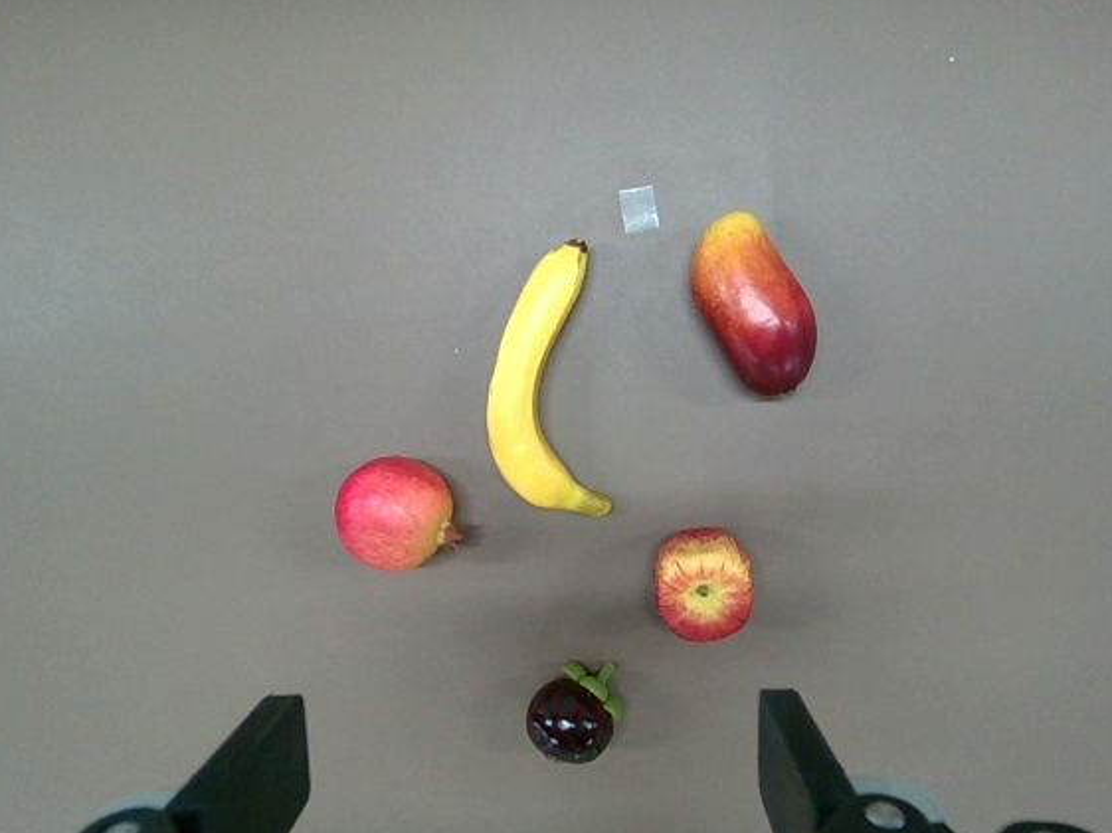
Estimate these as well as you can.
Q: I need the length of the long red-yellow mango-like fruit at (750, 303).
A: 0.114m.
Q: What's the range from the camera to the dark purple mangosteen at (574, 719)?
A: 0.513m.
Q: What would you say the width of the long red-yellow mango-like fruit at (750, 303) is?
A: 0.063m.
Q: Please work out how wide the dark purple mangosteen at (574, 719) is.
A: 0.067m.
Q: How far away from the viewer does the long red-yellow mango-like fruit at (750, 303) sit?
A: 0.477m.
